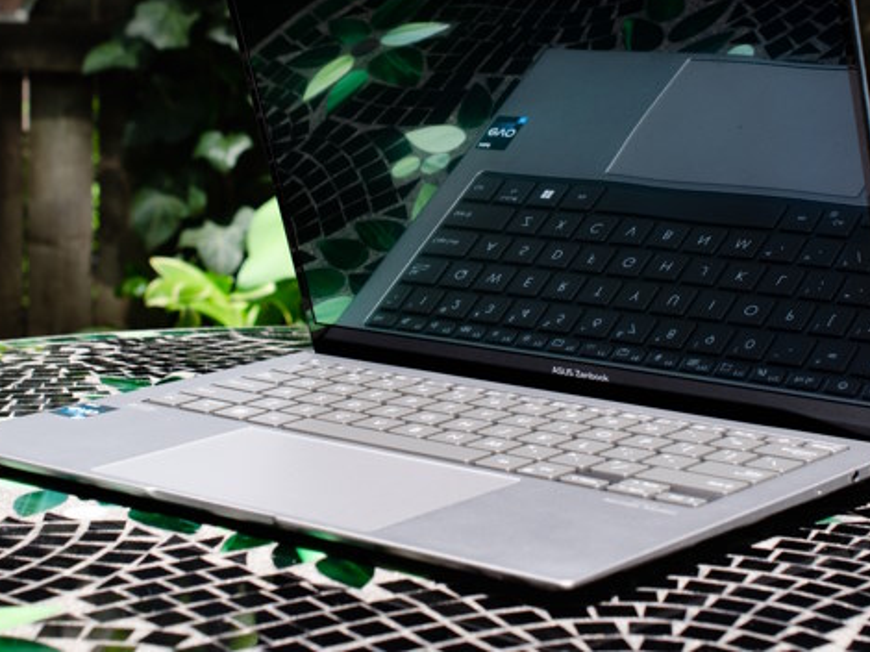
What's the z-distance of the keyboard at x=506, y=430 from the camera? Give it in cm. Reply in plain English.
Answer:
Relative to the camera, the keyboard at x=506, y=430 sits at a depth of 92 cm.
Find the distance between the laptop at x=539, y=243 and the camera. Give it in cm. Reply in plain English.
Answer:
As far as I can tell, the laptop at x=539, y=243 is 99 cm from the camera.
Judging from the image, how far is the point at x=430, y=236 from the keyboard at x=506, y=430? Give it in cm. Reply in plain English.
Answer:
The segment joining the point at x=430, y=236 and the keyboard at x=506, y=430 has a length of 13 cm.
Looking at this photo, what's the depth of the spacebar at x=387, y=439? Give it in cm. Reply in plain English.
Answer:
The distance between the lens and the spacebar at x=387, y=439 is 92 cm.
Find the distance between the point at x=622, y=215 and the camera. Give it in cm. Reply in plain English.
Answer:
Along the camera's viewing axis, the point at x=622, y=215 is 96 cm out.
